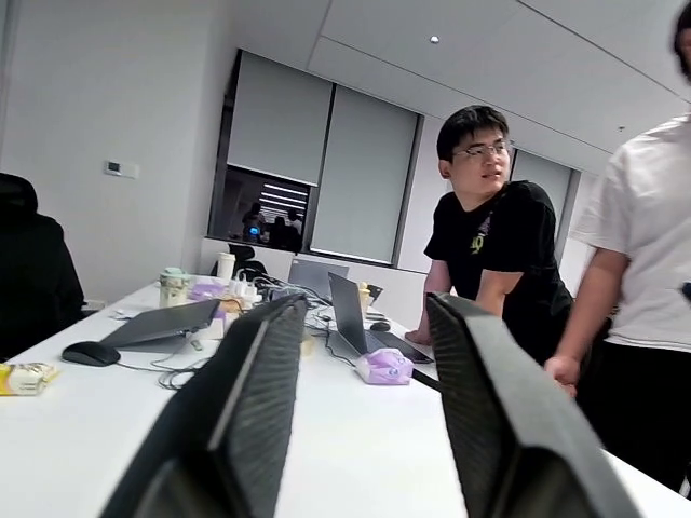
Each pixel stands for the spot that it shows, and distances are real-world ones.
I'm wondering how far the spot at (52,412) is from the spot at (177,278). Just about 647 mm.
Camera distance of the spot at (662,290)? Somewhere near 738 mm.
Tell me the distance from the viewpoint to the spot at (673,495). Around 531 mm.
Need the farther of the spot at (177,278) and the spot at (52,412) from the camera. Farther: the spot at (177,278)
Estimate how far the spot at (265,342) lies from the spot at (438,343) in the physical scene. About 44 mm.
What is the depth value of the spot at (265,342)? Roughly 70 mm from the viewpoint.
